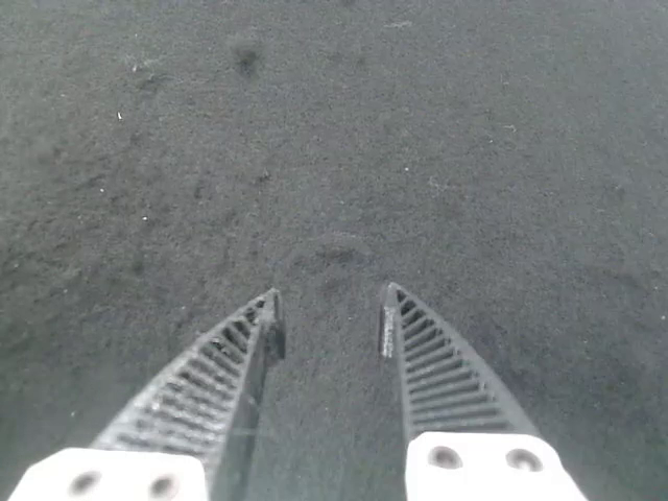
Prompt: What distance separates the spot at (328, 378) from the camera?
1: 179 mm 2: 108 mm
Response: 1: 179 mm

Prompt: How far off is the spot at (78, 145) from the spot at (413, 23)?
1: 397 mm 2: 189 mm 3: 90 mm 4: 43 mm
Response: 2: 189 mm

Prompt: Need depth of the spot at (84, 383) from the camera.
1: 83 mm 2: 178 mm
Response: 2: 178 mm

